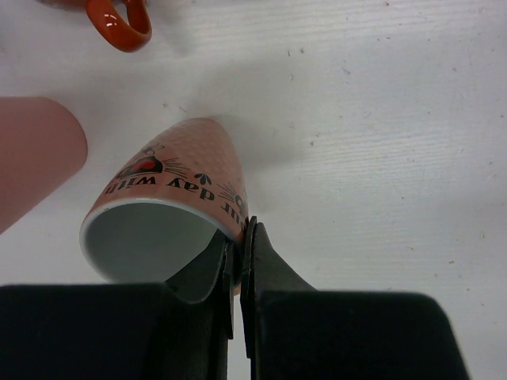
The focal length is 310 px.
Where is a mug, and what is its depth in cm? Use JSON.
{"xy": [155, 217], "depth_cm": 15.8}
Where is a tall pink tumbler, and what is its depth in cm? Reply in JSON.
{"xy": [43, 142], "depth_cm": 17.7}
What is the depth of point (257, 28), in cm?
18.4
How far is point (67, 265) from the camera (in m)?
0.27
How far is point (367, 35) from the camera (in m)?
0.18
